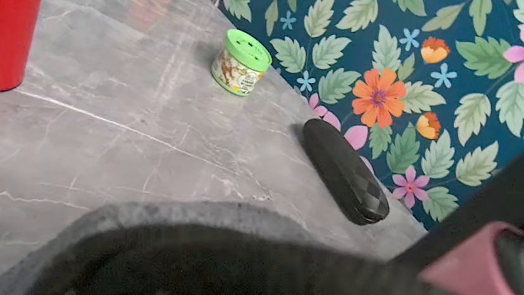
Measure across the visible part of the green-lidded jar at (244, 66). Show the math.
Physical size ≈ 5.8 cm
Endpoints: (221, 51), (261, 77)
Apparent size = √((261 − 221)² + (77 − 51)²) = 48 px
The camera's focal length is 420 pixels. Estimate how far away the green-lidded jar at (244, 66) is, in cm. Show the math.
Depth = focal length × physical size / apparent size = 420 × 5.8 / 48 = 50.8 cm
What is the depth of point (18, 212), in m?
0.287
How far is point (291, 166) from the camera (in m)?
0.527
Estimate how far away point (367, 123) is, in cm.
70.2
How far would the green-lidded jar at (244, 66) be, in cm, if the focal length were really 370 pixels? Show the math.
Depth = focal length × physical size / apparent size = 370 × 5.8 / 48 = 44.7 cm
